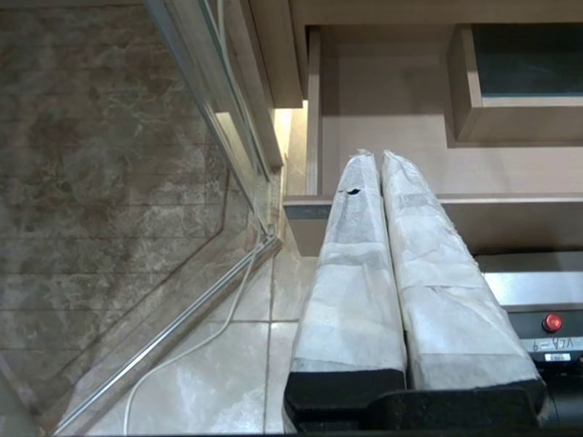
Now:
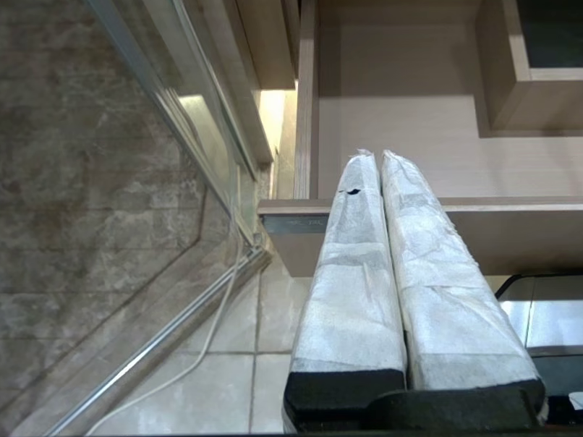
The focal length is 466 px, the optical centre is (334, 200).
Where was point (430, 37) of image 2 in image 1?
[410, 66]
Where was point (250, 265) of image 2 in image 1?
[265, 251]
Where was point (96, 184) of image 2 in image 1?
[135, 184]
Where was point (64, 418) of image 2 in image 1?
[118, 371]
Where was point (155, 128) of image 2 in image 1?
[182, 137]
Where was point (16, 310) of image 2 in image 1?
[73, 287]
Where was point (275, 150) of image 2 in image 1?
[285, 156]
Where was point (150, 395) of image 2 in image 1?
[185, 354]
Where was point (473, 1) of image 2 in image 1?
[444, 39]
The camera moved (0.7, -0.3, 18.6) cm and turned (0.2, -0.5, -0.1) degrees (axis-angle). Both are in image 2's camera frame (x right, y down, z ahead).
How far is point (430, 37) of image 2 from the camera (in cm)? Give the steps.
Same point in image 1: (410, 66)
Lens distortion: small
With the camera's turn undone = (410, 66) rotated by (-0.2, 0.5, 0.1) degrees = (414, 68)
Shift in y = 68 − 37 = 31 px
Pixels from centre = 68 − 200 = -132 px
Depth = (focal length × move down − pixels from centre × move ahead) / shift = (466 × (-0.3) − (-132) × 18.6) / 31 = (-139.8 − (-2455.2)) / 31 = 2315.4 / 31 = 74.7 cm
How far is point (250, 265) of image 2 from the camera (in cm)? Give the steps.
Same point in image 1: (265, 251)
Lens distortion: small
With the camera's turn undone = (265, 251) rotated by (-0.2, 0.5, 0.1) degrees = (269, 252)
Shift in x = 269 − 250 = 19 px
Pixels from centre = 269 − 334 = -65 px
Depth = (focal length × move right − pixels from centre × move ahead) / shift = (466 × 0.7 − (-65) × 18.6) / 19 = (326.2 − (-1209)) / 19 = 1535.2 / 19 = 80.8 cm
